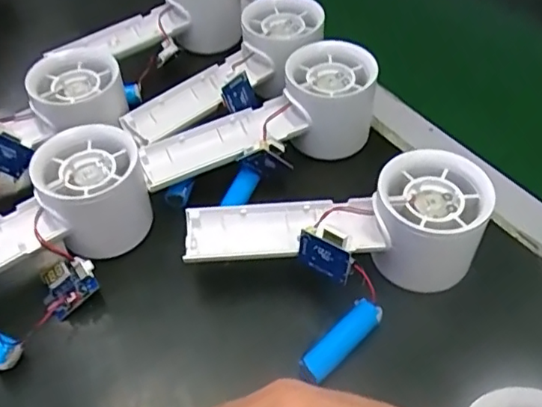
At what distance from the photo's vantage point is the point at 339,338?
28.9 cm

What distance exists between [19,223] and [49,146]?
4.6 centimetres

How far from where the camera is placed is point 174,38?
1.495 feet

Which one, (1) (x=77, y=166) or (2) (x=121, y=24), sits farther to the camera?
(2) (x=121, y=24)

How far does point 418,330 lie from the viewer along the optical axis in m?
0.329

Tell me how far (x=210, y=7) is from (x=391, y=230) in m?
0.258

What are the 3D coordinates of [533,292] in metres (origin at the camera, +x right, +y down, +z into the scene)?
(0.148, 0.050, 0.326)

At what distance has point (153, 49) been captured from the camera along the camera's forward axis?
1.450 ft

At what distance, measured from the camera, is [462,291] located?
0.331 m

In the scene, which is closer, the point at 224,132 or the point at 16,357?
the point at 16,357

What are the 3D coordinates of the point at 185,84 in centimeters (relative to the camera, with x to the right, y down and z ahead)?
(-5.9, -8.2, 40.2)

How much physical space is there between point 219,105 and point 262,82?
0.132ft

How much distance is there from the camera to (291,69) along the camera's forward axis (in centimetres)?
37.1

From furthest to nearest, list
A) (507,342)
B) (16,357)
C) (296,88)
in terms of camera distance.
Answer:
(296,88), (507,342), (16,357)

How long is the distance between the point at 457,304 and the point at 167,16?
309 mm

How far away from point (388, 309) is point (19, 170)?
0.234m

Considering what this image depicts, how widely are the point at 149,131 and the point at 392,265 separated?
0.182 meters

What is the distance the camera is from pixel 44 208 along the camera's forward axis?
311 millimetres

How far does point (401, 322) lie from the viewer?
329mm

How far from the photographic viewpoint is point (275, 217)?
0.324 m

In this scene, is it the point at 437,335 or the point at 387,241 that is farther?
the point at 437,335

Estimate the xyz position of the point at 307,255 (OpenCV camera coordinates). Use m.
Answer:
(0.018, 0.026, 0.294)

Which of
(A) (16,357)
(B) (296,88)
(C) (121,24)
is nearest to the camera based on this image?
(A) (16,357)
